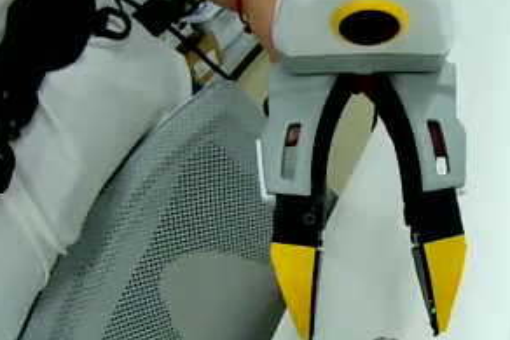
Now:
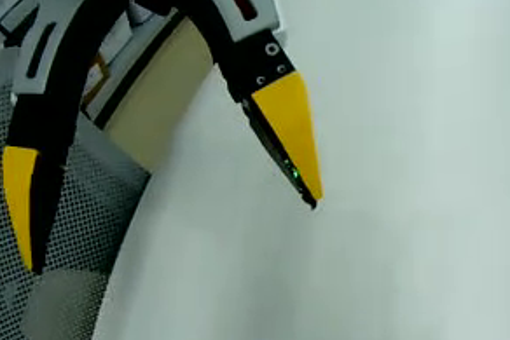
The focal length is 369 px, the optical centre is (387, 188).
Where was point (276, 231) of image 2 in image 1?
hidden
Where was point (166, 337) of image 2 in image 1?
[352, 329]
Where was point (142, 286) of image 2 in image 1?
[331, 289]
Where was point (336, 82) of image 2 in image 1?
[490, 139]
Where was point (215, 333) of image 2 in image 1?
[394, 329]
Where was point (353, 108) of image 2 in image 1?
[504, 165]
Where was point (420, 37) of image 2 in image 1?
out of view
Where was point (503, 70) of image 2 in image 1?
out of view
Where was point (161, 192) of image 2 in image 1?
[348, 215]
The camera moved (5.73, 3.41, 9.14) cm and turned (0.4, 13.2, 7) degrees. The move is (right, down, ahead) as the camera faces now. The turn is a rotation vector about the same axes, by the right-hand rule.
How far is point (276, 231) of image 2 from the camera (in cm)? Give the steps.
Same point in image 1: hidden, so can't triangulate
Depth by eye ~ 23.1 cm
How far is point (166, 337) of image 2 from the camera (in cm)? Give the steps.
Same point in image 1: (352, 329)
Lens distortion: too large to triangulate
Depth by eye ~ 18.7 cm
